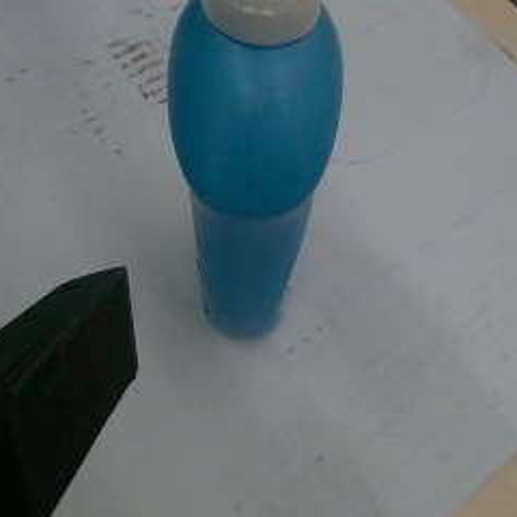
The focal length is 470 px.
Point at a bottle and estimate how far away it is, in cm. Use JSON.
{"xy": [257, 70], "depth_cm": 12.2}
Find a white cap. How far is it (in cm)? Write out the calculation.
Pixel: (263, 22)
Edges: (212, 22), (315, 22)
Size in pixels = 315 - 212 = 103 px
Actual size ≈ 2.7 cm
Distance = focal length * actual size / size in pixels = 470 * 2.7 / 103 = 12.3 cm
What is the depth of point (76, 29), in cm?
34.9
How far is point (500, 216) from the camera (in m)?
0.33
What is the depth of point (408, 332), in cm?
28.1
